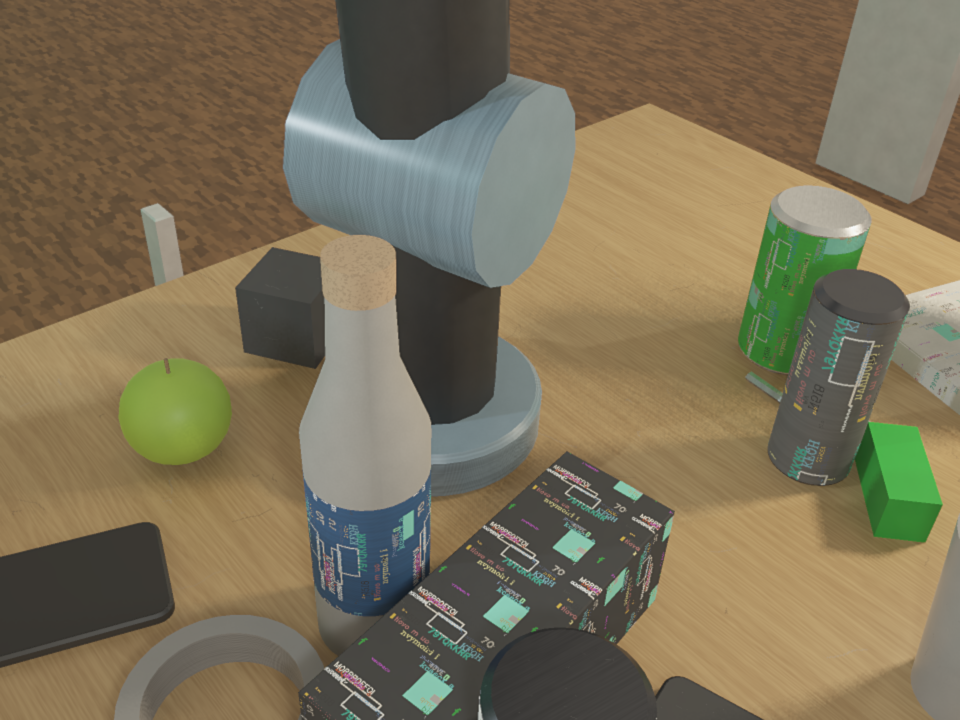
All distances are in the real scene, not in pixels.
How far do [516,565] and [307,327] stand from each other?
0.275 m

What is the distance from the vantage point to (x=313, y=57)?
11.493ft

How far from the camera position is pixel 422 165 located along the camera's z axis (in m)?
0.494

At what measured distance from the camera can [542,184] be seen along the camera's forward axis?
1.786 feet

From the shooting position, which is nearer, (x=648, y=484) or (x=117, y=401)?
(x=648, y=484)

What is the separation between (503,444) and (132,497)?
22.6cm

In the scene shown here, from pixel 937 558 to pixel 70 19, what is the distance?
3.829 m

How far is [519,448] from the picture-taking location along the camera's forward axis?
24.66 inches

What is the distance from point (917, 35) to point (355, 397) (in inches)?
103.82

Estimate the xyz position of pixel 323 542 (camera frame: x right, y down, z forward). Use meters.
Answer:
(-0.074, 0.086, 0.474)

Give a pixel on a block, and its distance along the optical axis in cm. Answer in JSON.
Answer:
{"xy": [283, 308], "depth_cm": 68.7}

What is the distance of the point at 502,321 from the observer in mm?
765

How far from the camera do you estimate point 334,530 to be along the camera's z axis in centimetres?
46.3

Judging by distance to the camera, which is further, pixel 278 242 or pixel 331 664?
pixel 278 242

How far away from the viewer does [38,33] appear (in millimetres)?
3582

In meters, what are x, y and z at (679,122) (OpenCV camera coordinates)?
(0.209, -0.249, 1.058)

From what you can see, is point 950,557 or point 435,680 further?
point 950,557

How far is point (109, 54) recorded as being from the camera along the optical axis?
3.456 meters
